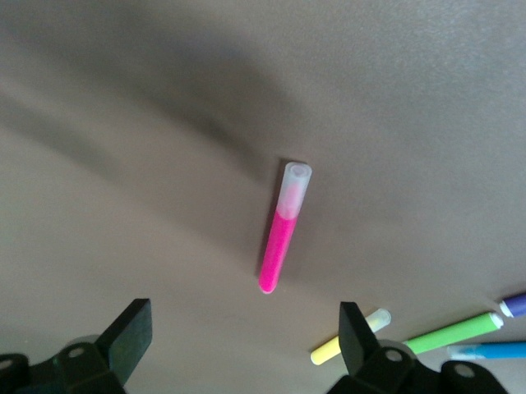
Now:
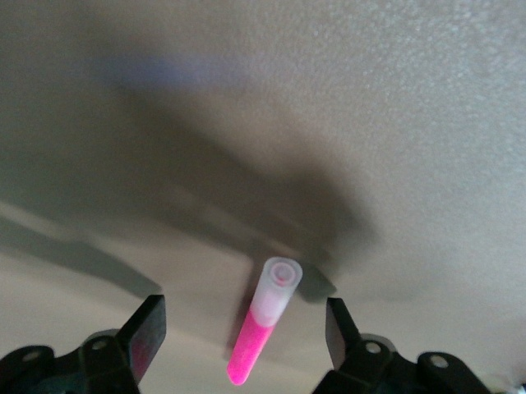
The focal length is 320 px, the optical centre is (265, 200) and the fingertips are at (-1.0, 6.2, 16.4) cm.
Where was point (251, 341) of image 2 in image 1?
[278, 239]
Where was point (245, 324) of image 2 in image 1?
[271, 226]
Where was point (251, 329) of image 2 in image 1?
[276, 227]
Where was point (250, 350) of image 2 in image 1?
[277, 249]
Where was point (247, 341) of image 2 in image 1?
[275, 240]
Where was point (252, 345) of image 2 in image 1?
[279, 243]
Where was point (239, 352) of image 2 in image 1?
[268, 254]
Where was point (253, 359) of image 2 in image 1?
[281, 257]
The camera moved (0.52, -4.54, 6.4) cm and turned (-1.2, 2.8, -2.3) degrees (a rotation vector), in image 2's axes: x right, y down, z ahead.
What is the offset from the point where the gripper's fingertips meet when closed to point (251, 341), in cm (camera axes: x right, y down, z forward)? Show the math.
In image 1: (278, 239)
Lens distortion: small
With the camera's turn undone = (278, 239) rotated by (1.2, -2.8, 2.3) degrees = (261, 232)
Disparity in y = 232 - 341 = -109 px
Pixels from centre = 232 - 200 = 32 px
Depth = (focal length · move down - pixels from centre · move ahead) / disparity = (320 · (-4.54) - 32 · 6.4) / (-109) = (-1452.8 - 204.8) / (-109) = -1657.6 / (-109) = 15.2 cm
Right of the camera = (x - centre x) · depth / focal length = (251 - 265) · 15.2 / 320 = -0.7 cm
Down from the camera = (y - centre y) · depth / focal length = (341 - 200) · 15.2 / 320 = 6.7 cm
Offset = (right, down, depth) - fingertips = (-0.7, 6.7, 15.2) - (-1.0, 6.2, 16.4) = (0.3, 0.5, -1.2) cm
Is that point where the fingertips would close? yes
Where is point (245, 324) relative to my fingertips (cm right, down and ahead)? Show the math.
In image 1: (271, 226)
Lens distortion: small
With the camera's turn undone = (271, 226) rotated by (1.2, -2.8, 2.3) degrees = (254, 219)
Disparity in y = 219 - 324 = -105 px
Pixels from centre = 219 - 200 = 19 px
Depth = (focal length · move down - pixels from centre · move ahead) / disparity = (320 · (-4.54) - 19 · 6.4) / (-105) = (-1452.8 - 121.6) / (-105) = -1574.4 / (-105) = 15.0 cm
Right of the camera = (x - centre x) · depth / focal length = (245 - 265) · 15.0 / 320 = -0.9 cm
Down from the camera = (y - centre y) · depth / focal length = (324 - 200) · 15.0 / 320 = 5.8 cm
Offset = (right, down, depth) - fingertips = (-0.9, 5.8, 15.0) - (-1.0, 6.2, 16.4) = (0.1, -0.4, -1.4) cm
Is that point where the fingertips would close? yes
